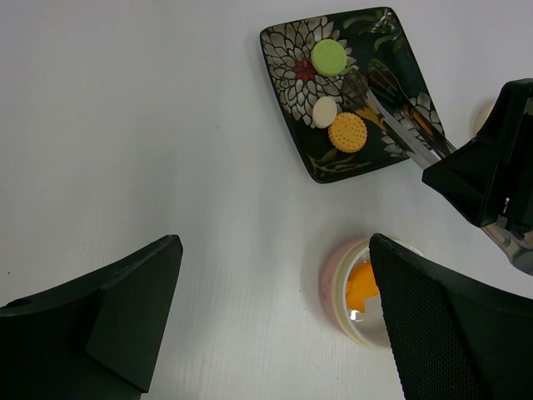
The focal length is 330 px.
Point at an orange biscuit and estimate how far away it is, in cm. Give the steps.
Position in the image: (346, 131)
Edges: (347, 112), (347, 152)
Size in pixels = 152 − 112 = 40 px
Physical size ≈ 4.8 cm
Depth = focal length × physical size / size in pixels = 330 × 4.8 / 40 = 39.6 cm
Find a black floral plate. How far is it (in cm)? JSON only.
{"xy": [371, 33], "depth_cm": 40.6}
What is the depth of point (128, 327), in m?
0.10
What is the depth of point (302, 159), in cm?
34.7
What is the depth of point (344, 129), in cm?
37.4
